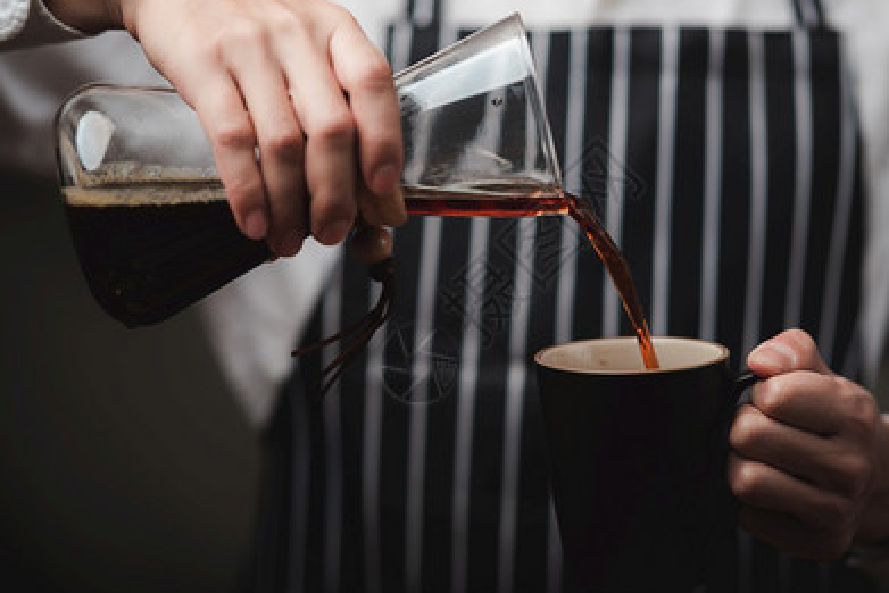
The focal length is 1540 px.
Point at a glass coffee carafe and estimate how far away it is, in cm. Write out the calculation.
Position in the image: (189, 212)
Opposite edges: (71, 216), (544, 117)
Apparent size = sqrt((544 - 71)**2 + (216 - 117)**2) = 483 px
Actual size ~ 19.6 cm
Depth = focal length * actual size / apparent size = 1540 * 19.6 / 483 = 62.5 cm
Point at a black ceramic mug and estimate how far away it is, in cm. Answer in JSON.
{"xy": [640, 460], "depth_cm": 61.7}
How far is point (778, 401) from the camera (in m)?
0.650
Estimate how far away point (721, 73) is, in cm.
91.1
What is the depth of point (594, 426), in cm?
61.5
